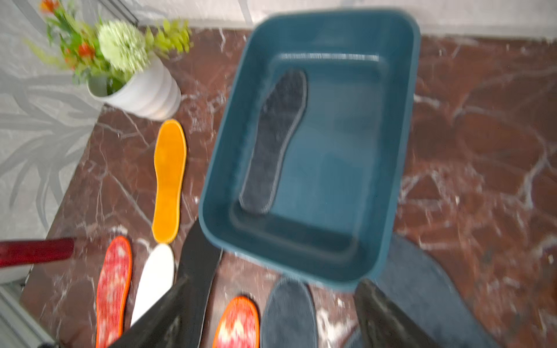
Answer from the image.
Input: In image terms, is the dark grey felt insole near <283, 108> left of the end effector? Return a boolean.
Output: False
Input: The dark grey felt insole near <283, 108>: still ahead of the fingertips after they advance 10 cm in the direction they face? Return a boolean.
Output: True
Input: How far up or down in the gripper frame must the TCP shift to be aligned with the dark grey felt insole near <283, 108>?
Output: About 3.3 cm up.
